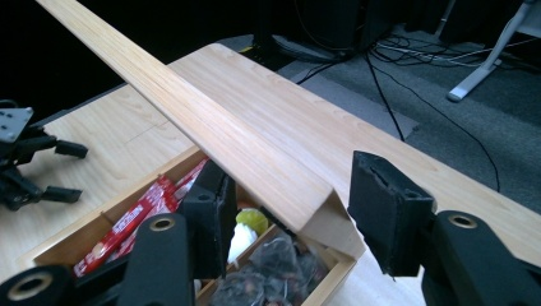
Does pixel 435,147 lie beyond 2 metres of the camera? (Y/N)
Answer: N
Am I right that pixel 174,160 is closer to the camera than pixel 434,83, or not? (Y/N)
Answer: Y
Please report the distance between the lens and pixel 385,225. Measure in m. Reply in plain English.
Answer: Relative to the camera, pixel 385,225 sits at a depth of 0.08 metres.
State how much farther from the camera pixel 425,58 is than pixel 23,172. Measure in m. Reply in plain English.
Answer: The difference in camera distance, pixel 425,58 minus pixel 23,172, is 1.30 metres.
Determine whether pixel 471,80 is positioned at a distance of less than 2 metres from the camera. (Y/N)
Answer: Y
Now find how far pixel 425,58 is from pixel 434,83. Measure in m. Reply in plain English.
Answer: The segment joining pixel 434,83 and pixel 425,58 has a length of 0.26 metres.
